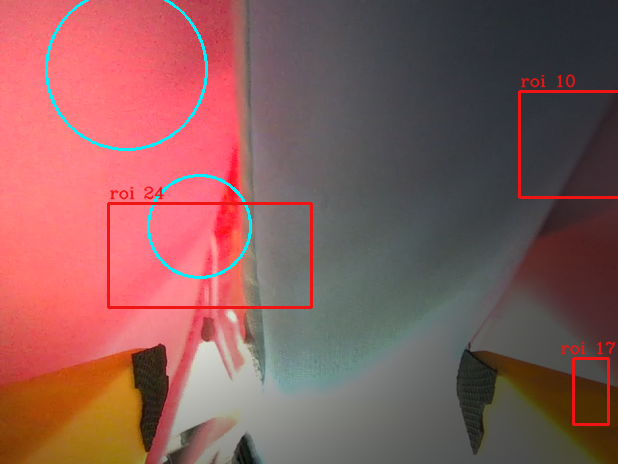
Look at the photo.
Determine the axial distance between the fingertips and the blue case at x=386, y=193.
0.6 inches

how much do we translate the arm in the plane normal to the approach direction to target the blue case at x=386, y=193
Right 0.7 inches, up 1.6 inches

